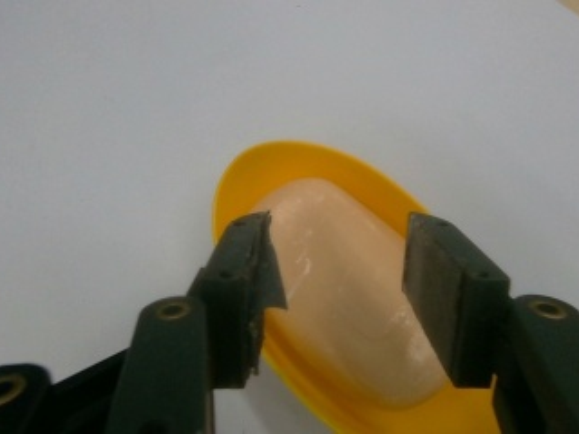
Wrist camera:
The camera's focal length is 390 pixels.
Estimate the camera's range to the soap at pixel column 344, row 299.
around 156 millimetres
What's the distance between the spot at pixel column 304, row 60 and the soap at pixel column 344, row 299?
around 164 millimetres
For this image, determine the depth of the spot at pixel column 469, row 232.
around 200 millimetres
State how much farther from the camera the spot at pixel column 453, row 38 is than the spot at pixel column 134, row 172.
around 38 millimetres
